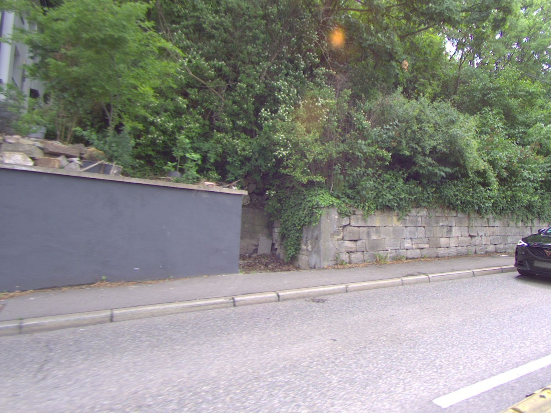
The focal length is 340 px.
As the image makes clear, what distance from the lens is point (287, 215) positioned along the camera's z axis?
882 cm

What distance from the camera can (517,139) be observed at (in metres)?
12.9

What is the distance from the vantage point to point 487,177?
32.7ft

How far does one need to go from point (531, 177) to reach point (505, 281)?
6619 millimetres

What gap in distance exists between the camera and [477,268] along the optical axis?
7911 mm

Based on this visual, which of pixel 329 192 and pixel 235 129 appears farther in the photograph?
pixel 235 129

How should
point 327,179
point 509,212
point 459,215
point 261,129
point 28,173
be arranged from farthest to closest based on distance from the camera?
point 509,212 > point 459,215 > point 261,129 > point 327,179 > point 28,173

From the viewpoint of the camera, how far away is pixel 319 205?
7.91 metres

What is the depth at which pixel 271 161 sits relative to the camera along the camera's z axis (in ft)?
29.8

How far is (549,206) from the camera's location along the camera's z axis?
13210 millimetres

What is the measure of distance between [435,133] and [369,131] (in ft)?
6.92

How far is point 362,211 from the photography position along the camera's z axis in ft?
27.7

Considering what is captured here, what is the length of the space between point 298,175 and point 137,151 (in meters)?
4.30

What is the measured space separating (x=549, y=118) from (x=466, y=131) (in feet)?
19.0

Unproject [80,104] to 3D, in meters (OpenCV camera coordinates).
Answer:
(-3.57, -1.79, 6.46)

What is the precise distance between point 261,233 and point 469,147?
20.6ft

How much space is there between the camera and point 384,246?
8773mm

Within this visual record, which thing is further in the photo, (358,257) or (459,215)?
(459,215)

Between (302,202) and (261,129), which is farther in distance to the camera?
(261,129)

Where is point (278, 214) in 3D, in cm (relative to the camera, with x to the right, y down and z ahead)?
(10, 22, 950)

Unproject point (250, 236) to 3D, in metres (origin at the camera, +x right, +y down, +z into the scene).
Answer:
(-0.75, 0.86, 10.20)

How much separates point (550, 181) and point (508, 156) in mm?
3894

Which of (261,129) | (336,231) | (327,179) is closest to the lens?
(336,231)
